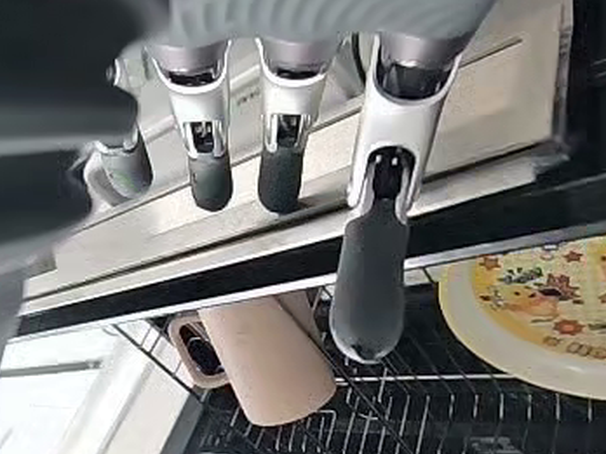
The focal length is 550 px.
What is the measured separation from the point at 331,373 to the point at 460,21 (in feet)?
1.03

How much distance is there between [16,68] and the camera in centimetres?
4.8

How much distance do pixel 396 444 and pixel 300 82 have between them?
38.1cm

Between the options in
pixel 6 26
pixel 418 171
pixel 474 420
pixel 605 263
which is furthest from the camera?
pixel 474 420

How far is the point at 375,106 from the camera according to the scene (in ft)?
0.41

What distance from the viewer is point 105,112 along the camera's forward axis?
0.202 feet

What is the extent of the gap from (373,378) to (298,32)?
0.46m

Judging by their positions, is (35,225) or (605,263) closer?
(35,225)

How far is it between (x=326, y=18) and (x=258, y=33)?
12 millimetres

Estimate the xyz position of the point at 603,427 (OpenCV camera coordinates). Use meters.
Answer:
(0.195, 0.133, 0.380)

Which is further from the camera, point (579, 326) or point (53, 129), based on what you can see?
point (579, 326)

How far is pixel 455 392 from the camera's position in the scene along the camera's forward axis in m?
0.46

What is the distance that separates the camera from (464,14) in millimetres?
99

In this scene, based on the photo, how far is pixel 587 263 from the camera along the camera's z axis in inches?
14.32

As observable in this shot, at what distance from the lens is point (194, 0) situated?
2.91 inches

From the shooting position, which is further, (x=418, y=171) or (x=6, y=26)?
(x=418, y=171)

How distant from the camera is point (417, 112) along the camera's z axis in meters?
0.12

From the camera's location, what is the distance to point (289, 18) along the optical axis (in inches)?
3.43

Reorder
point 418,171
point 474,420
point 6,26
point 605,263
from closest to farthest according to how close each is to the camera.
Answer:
1. point 6,26
2. point 418,171
3. point 605,263
4. point 474,420

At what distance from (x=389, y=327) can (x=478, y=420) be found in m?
0.37

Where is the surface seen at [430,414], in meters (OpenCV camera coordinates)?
(0.104, 0.155, 0.455)

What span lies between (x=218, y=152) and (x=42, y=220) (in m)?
0.11

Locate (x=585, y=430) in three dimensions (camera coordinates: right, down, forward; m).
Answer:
(0.187, 0.138, 0.385)
